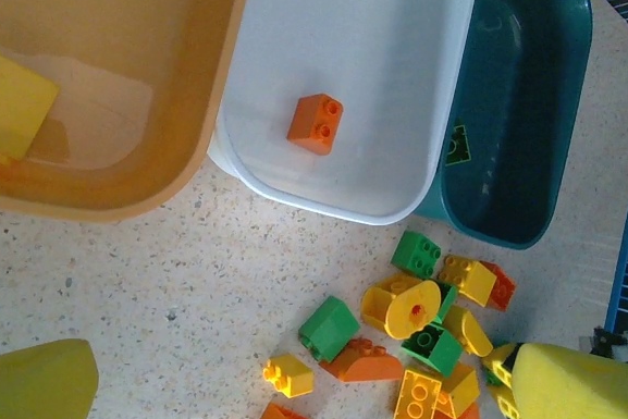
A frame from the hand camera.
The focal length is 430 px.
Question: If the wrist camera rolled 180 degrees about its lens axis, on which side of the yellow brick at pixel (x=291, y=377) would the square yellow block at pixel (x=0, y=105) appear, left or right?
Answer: right

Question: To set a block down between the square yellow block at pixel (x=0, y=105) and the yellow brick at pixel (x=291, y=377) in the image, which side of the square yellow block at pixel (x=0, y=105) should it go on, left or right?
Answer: right

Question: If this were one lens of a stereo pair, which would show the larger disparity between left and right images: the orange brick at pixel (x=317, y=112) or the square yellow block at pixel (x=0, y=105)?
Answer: the square yellow block

